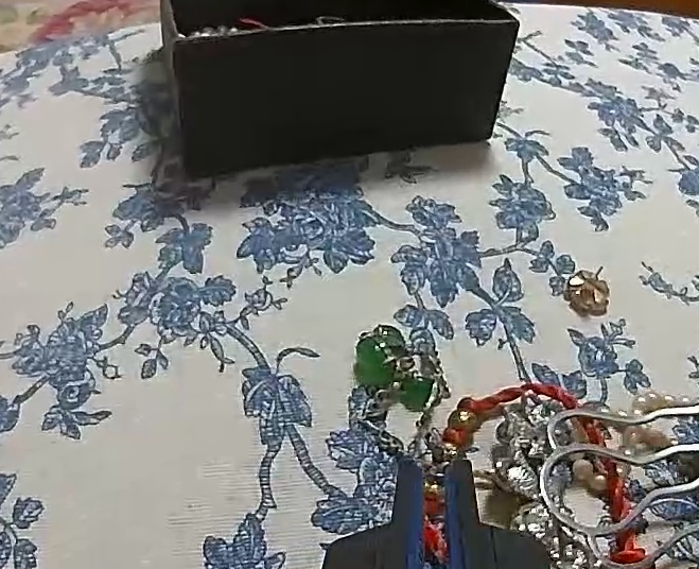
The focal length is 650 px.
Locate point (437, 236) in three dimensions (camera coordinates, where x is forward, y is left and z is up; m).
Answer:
(0.224, -0.030, 0.017)

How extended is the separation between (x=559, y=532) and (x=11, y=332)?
0.547 feet

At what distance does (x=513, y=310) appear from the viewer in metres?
0.201

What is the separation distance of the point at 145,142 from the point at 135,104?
3.4 cm

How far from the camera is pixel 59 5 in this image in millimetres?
1086

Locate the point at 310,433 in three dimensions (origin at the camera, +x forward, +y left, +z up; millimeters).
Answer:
(166, 11, -38)

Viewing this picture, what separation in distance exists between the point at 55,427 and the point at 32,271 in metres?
0.064

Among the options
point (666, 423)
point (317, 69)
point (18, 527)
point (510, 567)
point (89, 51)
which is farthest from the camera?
point (89, 51)

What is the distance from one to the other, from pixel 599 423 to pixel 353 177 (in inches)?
5.04

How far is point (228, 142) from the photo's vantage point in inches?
9.08

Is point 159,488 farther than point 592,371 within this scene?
No

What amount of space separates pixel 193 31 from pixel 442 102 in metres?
0.147

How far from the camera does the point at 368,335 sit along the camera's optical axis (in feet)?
0.578

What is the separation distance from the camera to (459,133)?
26.1cm

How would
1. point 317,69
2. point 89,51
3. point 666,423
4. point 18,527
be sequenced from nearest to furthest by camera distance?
point 18,527 < point 666,423 < point 317,69 < point 89,51

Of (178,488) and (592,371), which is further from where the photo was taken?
(592,371)

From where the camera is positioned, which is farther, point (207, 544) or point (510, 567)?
point (207, 544)

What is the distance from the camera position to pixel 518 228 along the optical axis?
23.0 centimetres

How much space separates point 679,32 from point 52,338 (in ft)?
1.467

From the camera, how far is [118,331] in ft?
0.609

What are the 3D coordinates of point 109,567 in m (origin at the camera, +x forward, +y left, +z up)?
(0.136, 0.058, -0.064)

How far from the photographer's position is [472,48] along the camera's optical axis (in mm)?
232

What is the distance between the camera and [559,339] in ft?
0.636
